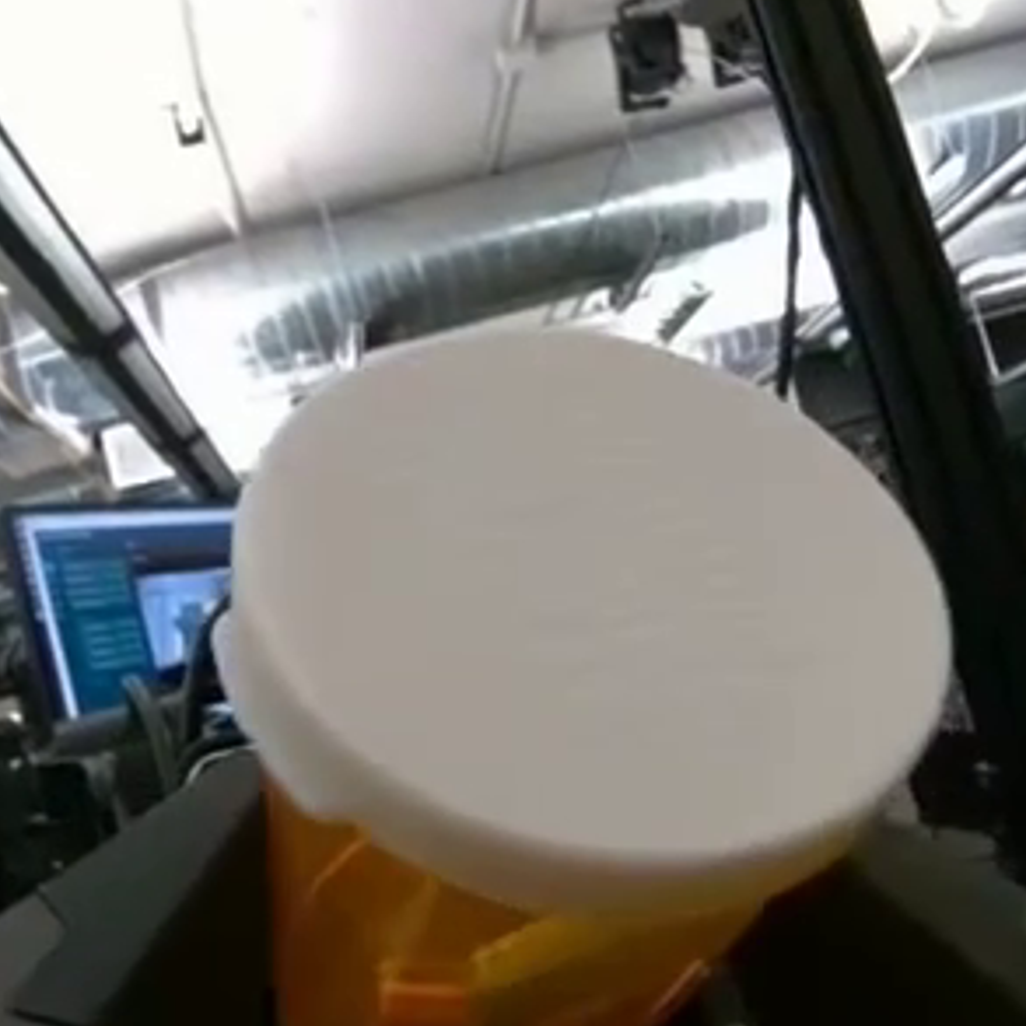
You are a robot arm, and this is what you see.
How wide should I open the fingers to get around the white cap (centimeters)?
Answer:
4.2 centimetres
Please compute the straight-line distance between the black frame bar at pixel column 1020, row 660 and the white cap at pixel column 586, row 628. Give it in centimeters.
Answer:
45.0 centimetres
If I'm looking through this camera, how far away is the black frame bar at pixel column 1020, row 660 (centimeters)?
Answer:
44.7 centimetres
